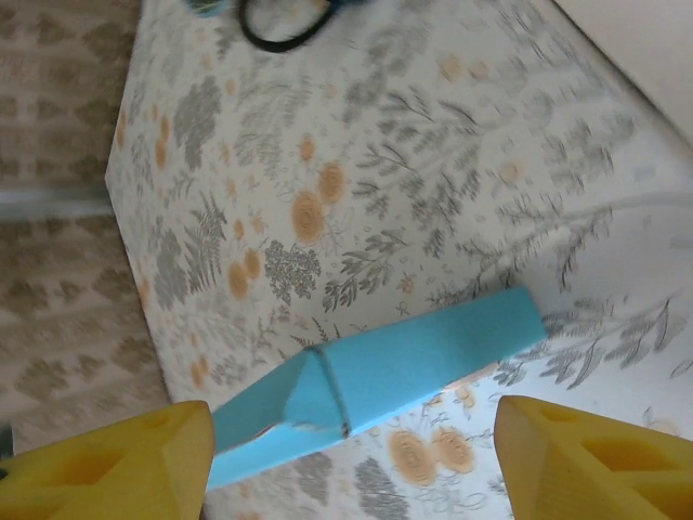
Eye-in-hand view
side shift to align with the blue paper box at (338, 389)	Left 0.4 cm.
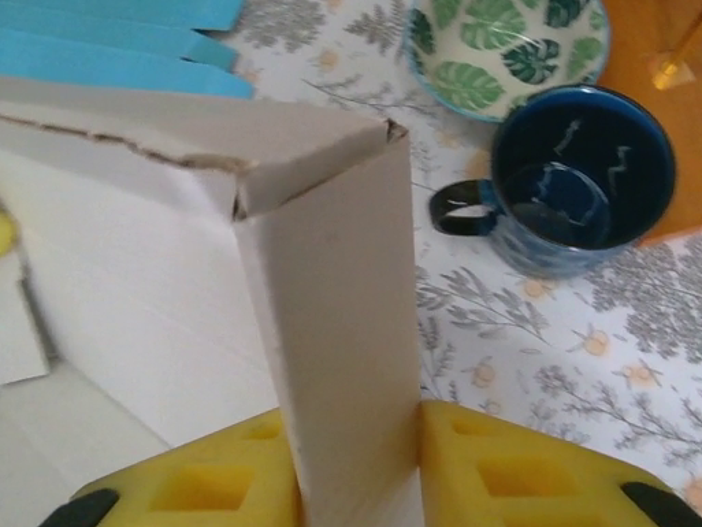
side shift to align with the blue mug	Right 13.8 cm.
